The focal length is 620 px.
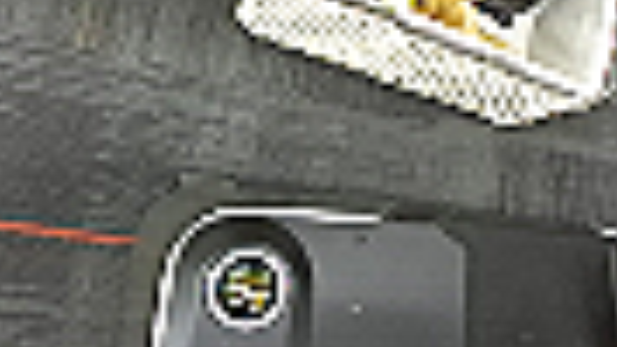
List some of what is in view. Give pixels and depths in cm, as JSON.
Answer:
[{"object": "carpet floor", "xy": [3, 79], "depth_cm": 66.1}]

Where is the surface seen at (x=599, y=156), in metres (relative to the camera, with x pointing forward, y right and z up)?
(0.841, 0.411, 0.024)

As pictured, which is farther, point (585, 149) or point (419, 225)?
point (585, 149)

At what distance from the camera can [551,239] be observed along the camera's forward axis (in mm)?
565

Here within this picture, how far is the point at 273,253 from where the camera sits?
1.455ft

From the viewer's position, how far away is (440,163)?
0.779 meters

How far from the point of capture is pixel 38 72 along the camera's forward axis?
2.196 feet

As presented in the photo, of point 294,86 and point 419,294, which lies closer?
point 419,294

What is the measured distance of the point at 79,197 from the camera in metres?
0.674

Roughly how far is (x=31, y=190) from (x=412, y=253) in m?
0.409

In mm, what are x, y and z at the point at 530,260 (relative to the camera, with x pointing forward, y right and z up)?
(553, 203, -79)

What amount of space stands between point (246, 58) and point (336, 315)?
0.371 meters

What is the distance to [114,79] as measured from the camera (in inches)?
27.06

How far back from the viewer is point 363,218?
0.473m

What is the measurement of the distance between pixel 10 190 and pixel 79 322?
0.152 m

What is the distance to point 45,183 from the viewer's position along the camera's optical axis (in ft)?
2.186

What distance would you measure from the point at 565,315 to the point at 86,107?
0.523 metres
